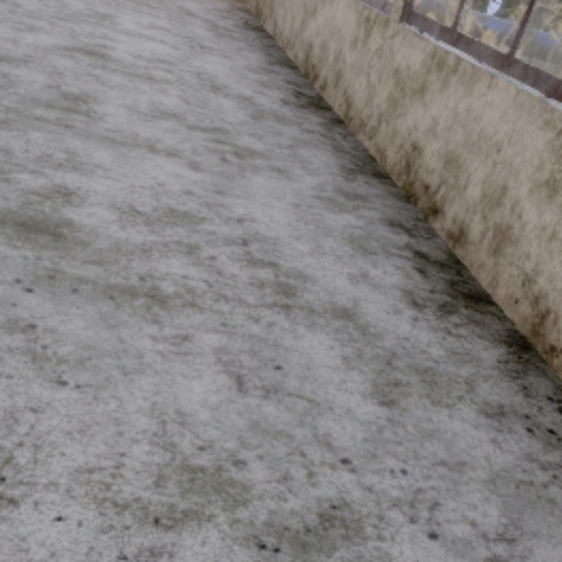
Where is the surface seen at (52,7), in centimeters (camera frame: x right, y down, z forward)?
(-202, -241, 624)

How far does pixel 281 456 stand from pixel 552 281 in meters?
1.44

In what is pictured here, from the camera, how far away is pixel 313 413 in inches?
74.4

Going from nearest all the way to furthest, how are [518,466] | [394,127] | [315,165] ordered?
[518,466]
[315,165]
[394,127]

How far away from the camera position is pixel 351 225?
3.31 metres

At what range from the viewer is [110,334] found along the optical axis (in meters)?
1.98

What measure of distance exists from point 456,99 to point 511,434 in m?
2.09

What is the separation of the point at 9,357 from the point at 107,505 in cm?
55

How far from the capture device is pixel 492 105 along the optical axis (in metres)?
3.22

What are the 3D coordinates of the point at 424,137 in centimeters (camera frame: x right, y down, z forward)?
(81, -80, 388)

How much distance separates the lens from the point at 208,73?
552 centimetres

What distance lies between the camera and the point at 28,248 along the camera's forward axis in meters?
2.30

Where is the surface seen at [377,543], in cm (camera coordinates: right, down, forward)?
(22, 60, 151)

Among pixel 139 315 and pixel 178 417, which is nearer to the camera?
pixel 178 417

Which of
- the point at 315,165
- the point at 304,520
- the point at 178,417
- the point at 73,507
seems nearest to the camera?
the point at 73,507

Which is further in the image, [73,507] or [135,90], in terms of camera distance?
[135,90]

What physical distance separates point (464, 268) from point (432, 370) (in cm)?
106

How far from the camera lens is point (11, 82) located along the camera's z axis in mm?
3914

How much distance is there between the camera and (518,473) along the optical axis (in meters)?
1.88

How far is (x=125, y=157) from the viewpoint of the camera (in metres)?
3.32

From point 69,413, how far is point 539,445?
136 cm

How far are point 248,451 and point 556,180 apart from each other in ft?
5.66

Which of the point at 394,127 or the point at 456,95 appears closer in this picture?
the point at 456,95
